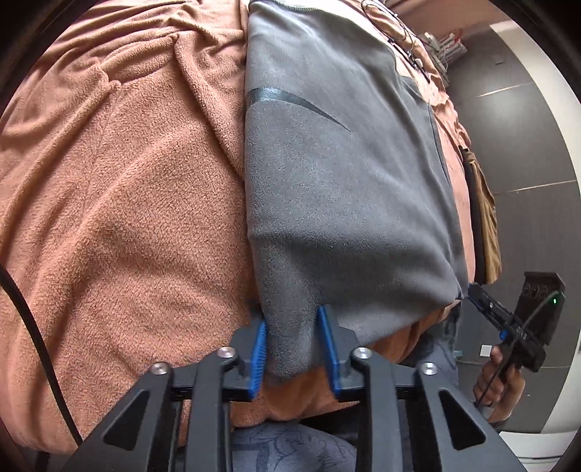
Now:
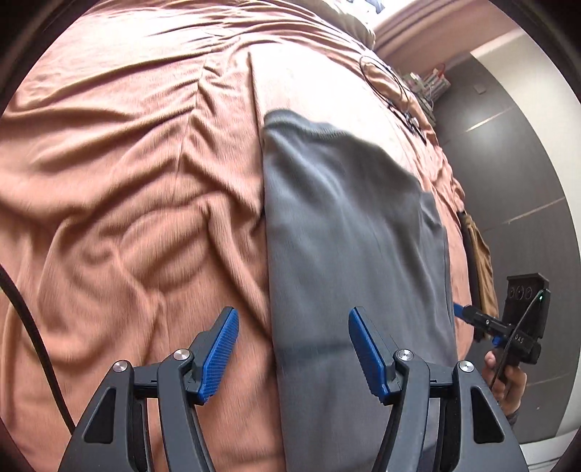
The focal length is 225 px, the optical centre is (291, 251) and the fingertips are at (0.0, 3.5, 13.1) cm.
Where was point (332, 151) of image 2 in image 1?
[307, 17]
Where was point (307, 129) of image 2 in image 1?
[284, 4]
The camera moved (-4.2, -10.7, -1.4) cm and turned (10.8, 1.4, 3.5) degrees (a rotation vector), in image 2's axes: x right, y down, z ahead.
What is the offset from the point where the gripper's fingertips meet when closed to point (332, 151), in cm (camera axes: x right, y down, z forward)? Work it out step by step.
Same point in image 1: (307, 17)
Lens distortion: too large to triangulate
Depth by eye: about 17.7 cm
Right of the camera: about 3.5 cm
Down from the camera: about -8.6 cm
From the fingertips = (right, down, depth) - fingertips = (3.5, -8.6, 17.7) - (0.0, 3.5, 13.1) = (3.5, -12.1, 4.6) cm
Between the fingers? no
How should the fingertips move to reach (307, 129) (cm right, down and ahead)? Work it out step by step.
Same point in image 1: (284, 4)
Lens distortion: too large to triangulate
Depth by eye: about 17.0 cm
Right of the camera: about 1.3 cm
Down from the camera: about -10.3 cm
From the fingertips = (right, down, depth) - fingertips = (1.3, -10.3, 17.0) - (0.0, 3.5, 13.1) = (1.3, -13.8, 3.9) cm
Between the fingers? no
